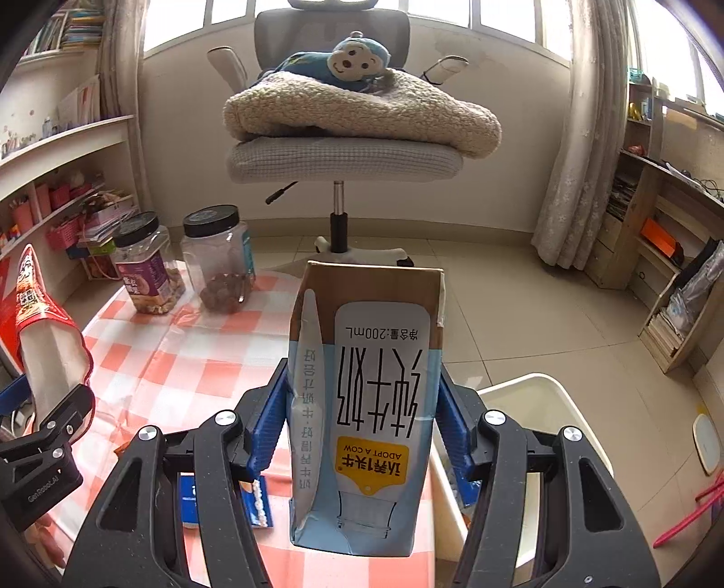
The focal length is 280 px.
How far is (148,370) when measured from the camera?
307 millimetres

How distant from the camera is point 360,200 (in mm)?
1214

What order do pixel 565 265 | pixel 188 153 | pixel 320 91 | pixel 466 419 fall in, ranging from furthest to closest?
pixel 565 265 > pixel 188 153 > pixel 320 91 > pixel 466 419

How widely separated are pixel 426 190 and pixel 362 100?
864mm

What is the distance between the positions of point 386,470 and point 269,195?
50.39 inches

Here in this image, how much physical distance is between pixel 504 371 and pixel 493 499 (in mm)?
737

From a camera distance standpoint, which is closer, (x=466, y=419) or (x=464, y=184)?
(x=466, y=419)

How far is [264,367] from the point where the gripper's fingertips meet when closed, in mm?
254

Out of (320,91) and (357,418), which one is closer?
(357,418)

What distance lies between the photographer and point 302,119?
1.308 ft

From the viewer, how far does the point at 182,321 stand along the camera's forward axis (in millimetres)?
393

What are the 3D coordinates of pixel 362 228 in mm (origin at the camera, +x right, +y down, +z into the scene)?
(1, -314, 1287)

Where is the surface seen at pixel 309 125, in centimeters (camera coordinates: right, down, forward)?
(-9.2, -29.6, 41.4)

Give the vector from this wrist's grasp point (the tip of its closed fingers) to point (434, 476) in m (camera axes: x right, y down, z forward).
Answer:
(0.072, 0.149, 0.106)

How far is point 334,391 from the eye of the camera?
94mm

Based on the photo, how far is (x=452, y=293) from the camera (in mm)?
956

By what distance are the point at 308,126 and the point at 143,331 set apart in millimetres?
469

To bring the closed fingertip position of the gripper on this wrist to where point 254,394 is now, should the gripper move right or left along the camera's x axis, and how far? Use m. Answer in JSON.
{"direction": "left", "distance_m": 0.039}

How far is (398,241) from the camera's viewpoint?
127.5cm

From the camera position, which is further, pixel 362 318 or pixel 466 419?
pixel 362 318

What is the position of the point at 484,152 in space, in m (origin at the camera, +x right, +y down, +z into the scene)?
(0.264, -0.309, 0.505)

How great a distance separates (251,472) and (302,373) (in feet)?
0.136

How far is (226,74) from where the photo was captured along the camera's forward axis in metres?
0.465

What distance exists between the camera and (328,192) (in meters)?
1.186

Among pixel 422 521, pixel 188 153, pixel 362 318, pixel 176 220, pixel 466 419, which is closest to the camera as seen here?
pixel 466 419

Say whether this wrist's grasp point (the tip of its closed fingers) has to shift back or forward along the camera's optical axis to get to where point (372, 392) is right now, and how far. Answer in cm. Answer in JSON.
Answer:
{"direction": "back", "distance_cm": 3.8}

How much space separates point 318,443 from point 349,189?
1213 mm
